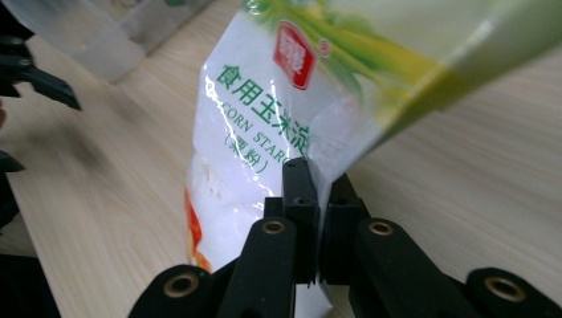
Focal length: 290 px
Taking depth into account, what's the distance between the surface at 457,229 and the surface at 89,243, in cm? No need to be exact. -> 27
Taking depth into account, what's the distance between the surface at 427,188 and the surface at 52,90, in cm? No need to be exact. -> 30
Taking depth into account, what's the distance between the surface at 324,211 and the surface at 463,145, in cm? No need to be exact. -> 15
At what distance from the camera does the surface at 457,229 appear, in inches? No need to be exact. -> 6
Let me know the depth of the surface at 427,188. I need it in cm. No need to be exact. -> 18
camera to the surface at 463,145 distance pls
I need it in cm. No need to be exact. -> 18
